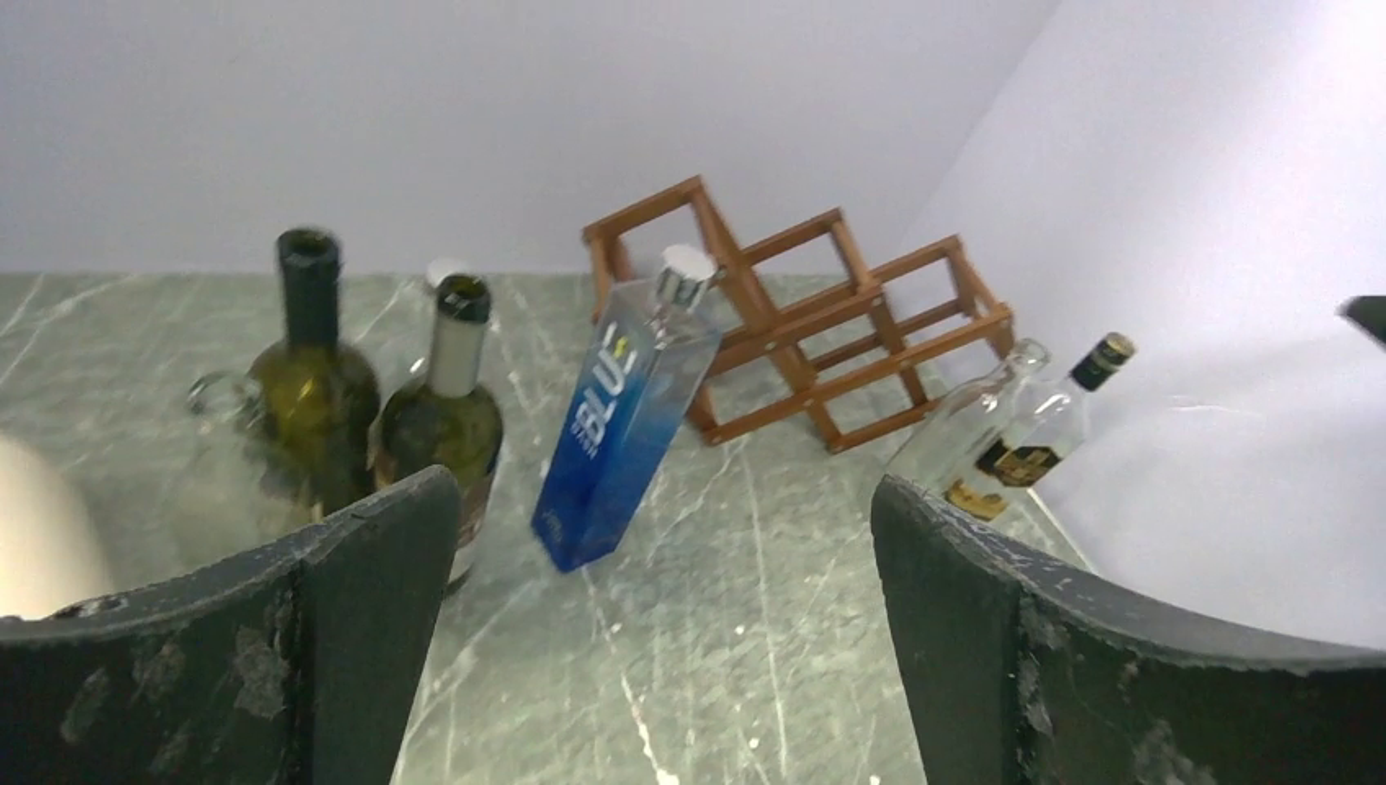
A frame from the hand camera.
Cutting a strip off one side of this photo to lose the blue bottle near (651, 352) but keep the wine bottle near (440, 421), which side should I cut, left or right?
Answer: Right
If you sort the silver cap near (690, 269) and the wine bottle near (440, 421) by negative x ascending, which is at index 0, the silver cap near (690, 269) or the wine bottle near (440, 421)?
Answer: The silver cap
